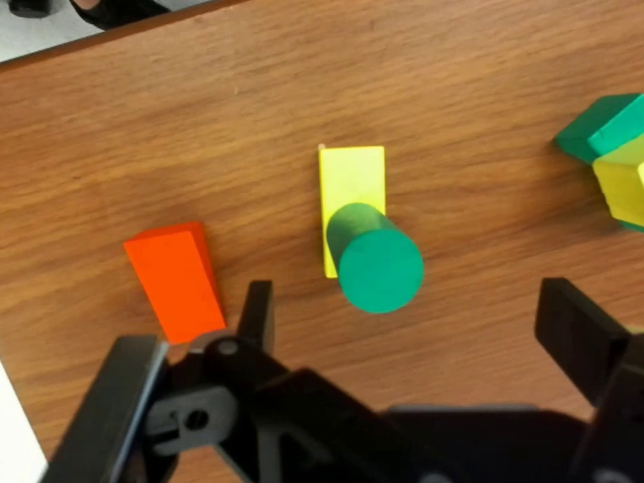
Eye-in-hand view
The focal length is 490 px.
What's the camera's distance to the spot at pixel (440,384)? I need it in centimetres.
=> 26.3 cm.
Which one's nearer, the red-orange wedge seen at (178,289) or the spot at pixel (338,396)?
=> The spot at pixel (338,396).
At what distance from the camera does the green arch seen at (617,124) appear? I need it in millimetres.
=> 203 mm.
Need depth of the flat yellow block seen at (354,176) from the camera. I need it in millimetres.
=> 222 mm.
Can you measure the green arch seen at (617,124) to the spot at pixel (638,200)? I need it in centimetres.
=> 3.4 cm.
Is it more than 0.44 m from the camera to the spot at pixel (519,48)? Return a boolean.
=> False
